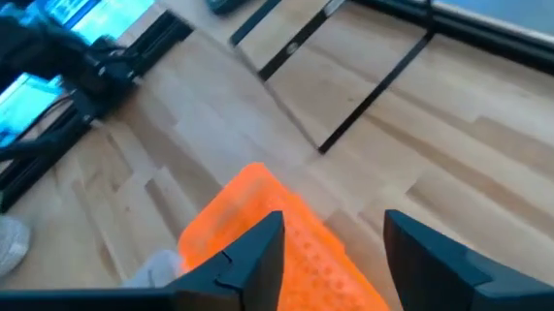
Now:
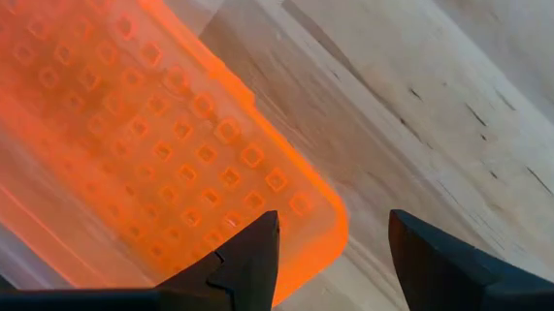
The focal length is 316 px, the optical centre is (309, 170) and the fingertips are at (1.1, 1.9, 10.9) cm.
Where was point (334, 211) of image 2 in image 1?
[381, 309]
